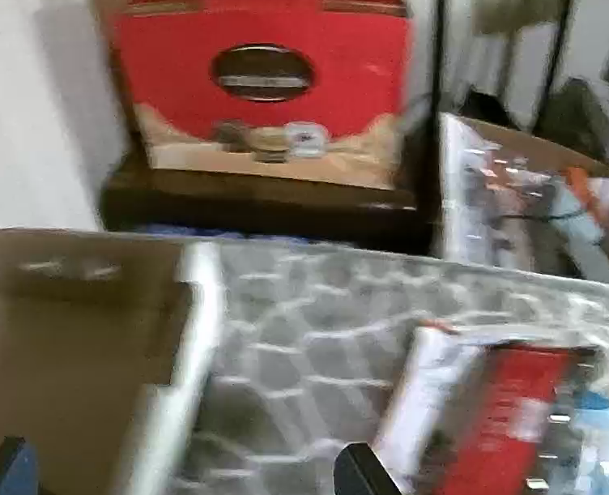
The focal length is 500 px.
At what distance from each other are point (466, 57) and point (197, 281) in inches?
36.42

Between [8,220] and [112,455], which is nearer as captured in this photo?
[112,455]

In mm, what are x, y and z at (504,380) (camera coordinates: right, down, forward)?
(102, 61, 228)

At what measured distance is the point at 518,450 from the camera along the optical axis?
19.2cm

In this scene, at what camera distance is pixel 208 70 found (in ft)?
1.78

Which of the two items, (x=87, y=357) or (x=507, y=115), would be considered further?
(x=507, y=115)

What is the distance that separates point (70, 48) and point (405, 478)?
615mm

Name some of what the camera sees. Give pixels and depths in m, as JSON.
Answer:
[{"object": "red packet", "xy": [498, 430], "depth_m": 0.203}]

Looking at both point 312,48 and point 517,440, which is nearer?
point 517,440

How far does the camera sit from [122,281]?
0.27 metres

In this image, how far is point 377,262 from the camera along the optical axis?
1.051 feet

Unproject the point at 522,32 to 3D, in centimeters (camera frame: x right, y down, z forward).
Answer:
(46.3, -43.9, 88.3)

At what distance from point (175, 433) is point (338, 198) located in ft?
1.56

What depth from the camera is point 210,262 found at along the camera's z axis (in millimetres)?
246

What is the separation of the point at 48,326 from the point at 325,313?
16.9 centimetres

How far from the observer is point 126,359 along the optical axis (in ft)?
0.85

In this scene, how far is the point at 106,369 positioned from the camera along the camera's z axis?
255 mm

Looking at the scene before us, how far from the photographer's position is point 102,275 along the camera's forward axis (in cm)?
26.6
